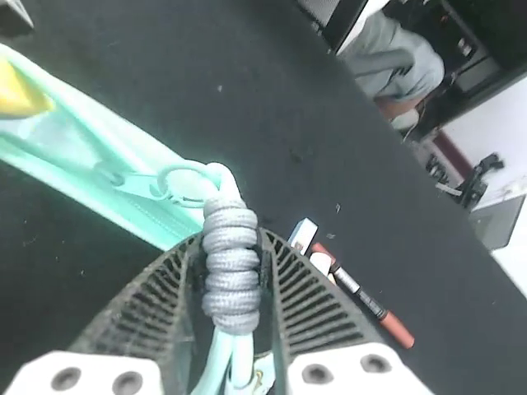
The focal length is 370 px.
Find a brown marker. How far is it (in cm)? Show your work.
Pixel: (384, 316)
Edge pixels: (313, 245), (413, 344)
Size in the image = √((413 - 313)² + (344 - 245)²) = 141 px
Physical size ≈ 13.8 cm
Distance from the camera = focal length × physical size / size in the image = 370 × 13.8 / 141 = 36.2 cm
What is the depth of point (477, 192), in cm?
156.0
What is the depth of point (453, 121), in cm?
172.9
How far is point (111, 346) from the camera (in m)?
0.078
